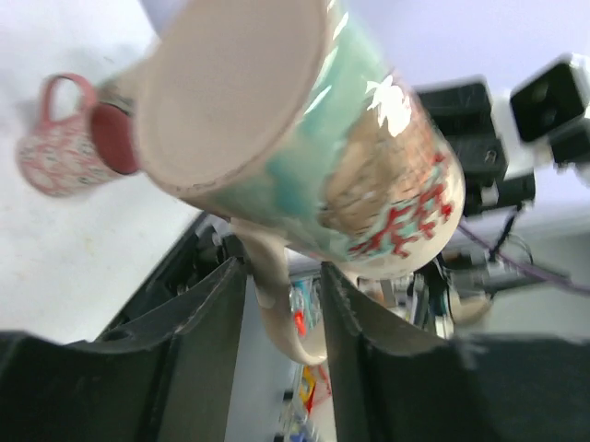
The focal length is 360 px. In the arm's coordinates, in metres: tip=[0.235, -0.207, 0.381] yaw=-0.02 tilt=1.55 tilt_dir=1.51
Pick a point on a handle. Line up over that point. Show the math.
Handle: pixel (268, 276)
Where the gripper would land: left of the image
Error right in the image ~ -0.010 m, ignoring height (the point only appears right of the landing spot because of the viewpoint)
Error up in the image ~ -0.009 m
Image right, in the arm's axes = (cos(yaw), sin(yaw)) = (cos(-0.02), sin(-0.02)) = (1.000, -0.020)
Image up, in the arm's axes = (-sin(yaw), cos(yaw)) = (0.020, 1.000)
Move = error right * image right + error up * image up = -0.010 * (1.000, -0.020) + (-0.009) * (0.020, 1.000) = (-0.010, -0.009) m
New position = tip + move = (0.235, -0.207) + (-0.010, -0.009) = (0.225, -0.216) m
Length of the move = sqrt((-0.010)**2 + (-0.009)**2) = 0.013 m
Lined up before moving (within 0.02 m)? 0.013 < 0.02, so yes
